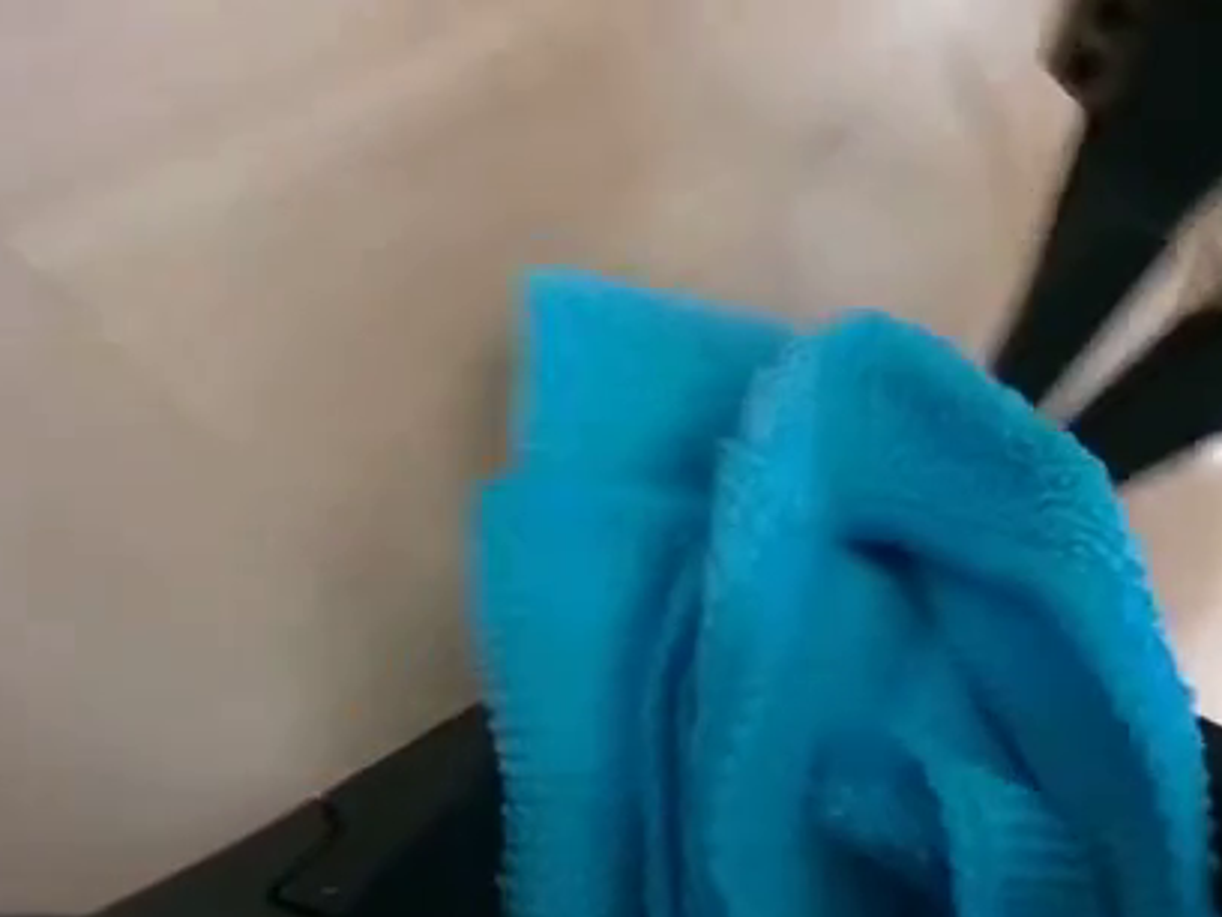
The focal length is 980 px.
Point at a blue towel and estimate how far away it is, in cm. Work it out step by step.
Pixel: (849, 729)
Endpoints: (486, 675), (1175, 675)
Size in the image = 1175 - 486 = 689 px
Actual size ~ 6.0 cm
Distance = focal length * actual size / size in the image = 980 * 6.0 / 689 = 8.5 cm
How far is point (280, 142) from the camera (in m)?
0.106
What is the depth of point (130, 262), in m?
0.093
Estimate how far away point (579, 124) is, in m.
0.136
